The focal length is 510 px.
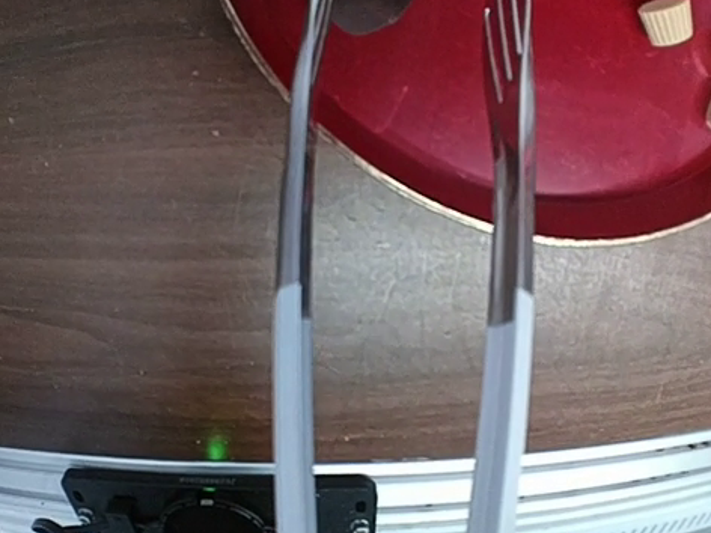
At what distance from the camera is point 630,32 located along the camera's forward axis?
0.591 feet

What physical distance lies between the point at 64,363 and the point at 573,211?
10.35 inches

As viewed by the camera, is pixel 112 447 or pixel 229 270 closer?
pixel 229 270

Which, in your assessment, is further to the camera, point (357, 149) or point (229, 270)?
point (229, 270)

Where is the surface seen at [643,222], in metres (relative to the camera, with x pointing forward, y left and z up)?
(0.198, -0.126, 0.022)

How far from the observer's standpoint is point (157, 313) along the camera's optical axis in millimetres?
229

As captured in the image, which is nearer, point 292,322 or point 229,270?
point 292,322

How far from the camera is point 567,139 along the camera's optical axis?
0.20 meters

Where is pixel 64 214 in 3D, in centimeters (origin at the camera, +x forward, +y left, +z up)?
(20.6, 13.3, 2.6)

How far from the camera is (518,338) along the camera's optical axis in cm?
7.2

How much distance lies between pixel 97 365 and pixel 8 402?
0.08m

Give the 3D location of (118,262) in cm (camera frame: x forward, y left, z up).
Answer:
(21.7, 10.9, 0.3)

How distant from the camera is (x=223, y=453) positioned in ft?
0.88

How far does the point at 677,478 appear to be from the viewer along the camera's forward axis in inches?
11.97

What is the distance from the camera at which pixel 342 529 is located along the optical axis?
286mm

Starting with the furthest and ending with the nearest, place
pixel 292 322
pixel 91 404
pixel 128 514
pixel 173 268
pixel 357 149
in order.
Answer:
pixel 128 514, pixel 91 404, pixel 173 268, pixel 357 149, pixel 292 322

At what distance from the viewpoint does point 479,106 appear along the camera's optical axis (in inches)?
7.64

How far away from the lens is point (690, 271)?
23.3 cm

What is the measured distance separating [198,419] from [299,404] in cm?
20.8

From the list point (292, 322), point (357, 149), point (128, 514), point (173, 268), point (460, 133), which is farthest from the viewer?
point (128, 514)

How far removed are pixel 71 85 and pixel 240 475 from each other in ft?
0.73

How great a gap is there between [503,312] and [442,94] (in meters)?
0.14

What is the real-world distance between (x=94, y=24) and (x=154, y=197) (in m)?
0.08
